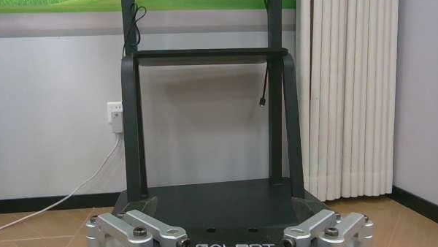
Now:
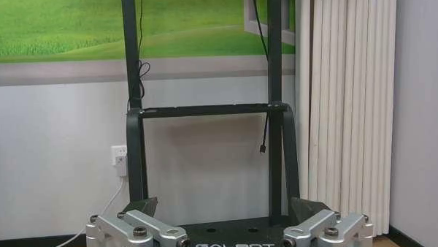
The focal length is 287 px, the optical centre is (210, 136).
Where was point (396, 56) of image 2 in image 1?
[399, 8]
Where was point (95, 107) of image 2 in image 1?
[90, 62]
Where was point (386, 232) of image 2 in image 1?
[389, 191]
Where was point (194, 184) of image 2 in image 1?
[192, 143]
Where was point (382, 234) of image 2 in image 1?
[385, 193]
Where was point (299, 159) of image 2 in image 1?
[300, 114]
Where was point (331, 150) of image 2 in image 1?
[333, 104]
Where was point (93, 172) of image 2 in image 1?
[88, 130]
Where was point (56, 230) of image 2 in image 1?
[49, 191]
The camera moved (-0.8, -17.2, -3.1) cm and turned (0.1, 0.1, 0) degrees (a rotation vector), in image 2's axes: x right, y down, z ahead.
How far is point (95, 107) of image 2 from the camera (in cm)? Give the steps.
In image 1: (90, 62)
Lens distortion: small
With the camera's turn undone = (90, 62) rotated by (-0.1, -0.1, 0) degrees = (89, 62)
Disparity in y = 62 - 107 = -45 px
Pixels from centre = 62 - 136 = -74 px
Depth = (focal length * move down - pixels from centre * move ahead) / disparity = (287 * (-17.2) - (-74) * (-3.1)) / (-45) = (-4936.4 - 229.4) / (-45) = -5165.8 / (-45) = 114.8 cm
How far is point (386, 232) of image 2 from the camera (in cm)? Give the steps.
In image 1: (389, 191)
Lens distortion: small
With the camera's turn undone = (389, 191) rotated by (-0.1, -0.1, 0) degrees = (388, 191)
Disparity in y = 191 - 232 = -41 px
Pixels from centre = 191 - 136 = 55 px
Depth = (focal length * move down - pixels from centre * move ahead) / disparity = (287 * (-17.2) - 55 * (-3.1)) / (-41) = (-4936.4 - (-170.5)) / (-41) = -4765.9 / (-41) = 116.2 cm
